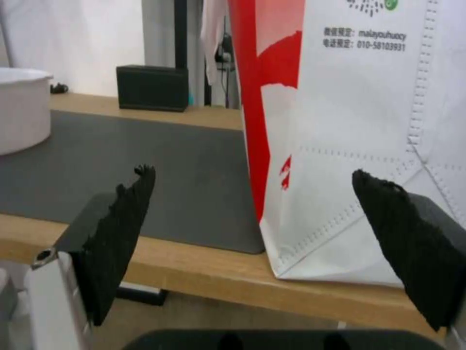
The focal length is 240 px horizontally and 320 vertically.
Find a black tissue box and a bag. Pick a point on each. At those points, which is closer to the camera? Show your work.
Black tissue box: at (146, 86), depth ~ 71.7 cm
Bag: at (353, 84), depth ~ 17.6 cm
Depths: 17.6 < 71.7
Closer: bag
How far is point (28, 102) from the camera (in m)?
0.404
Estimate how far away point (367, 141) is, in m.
0.183
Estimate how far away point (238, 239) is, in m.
0.247
